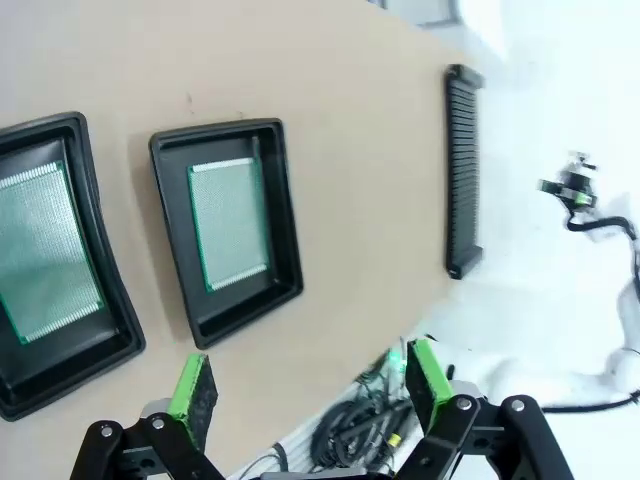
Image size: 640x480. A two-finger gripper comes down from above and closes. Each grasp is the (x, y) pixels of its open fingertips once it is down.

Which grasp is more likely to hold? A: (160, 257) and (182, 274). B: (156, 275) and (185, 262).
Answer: B

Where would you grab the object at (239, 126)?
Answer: [[137, 251], [193, 235]]

